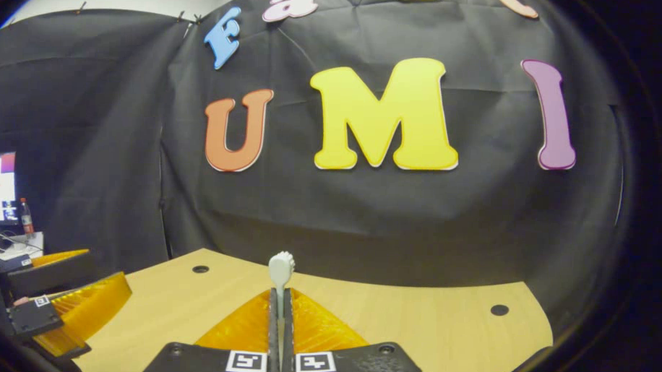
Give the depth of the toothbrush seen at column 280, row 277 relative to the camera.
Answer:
135 mm.
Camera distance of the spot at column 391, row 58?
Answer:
497 mm.
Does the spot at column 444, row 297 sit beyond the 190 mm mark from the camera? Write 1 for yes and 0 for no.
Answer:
1
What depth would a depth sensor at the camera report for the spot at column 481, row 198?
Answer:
423 mm.
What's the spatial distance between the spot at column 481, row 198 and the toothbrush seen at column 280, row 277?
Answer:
463 mm.
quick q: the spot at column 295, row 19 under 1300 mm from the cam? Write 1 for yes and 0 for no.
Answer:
1
